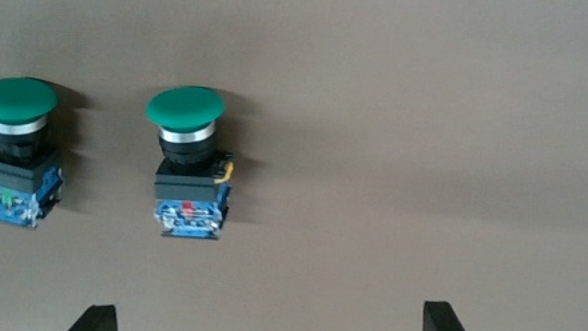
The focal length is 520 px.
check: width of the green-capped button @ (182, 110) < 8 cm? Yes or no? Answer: Yes.
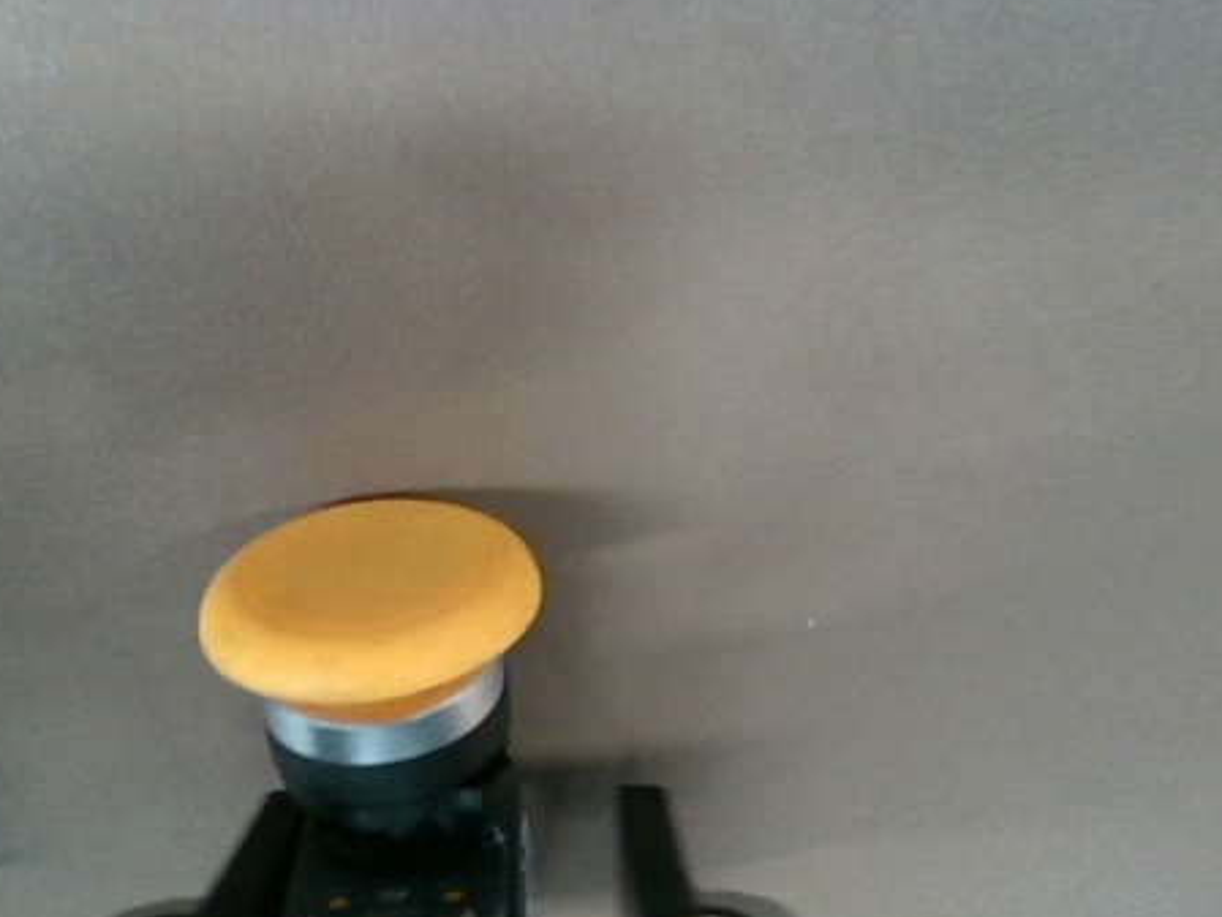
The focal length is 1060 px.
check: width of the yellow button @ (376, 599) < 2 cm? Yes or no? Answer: No.
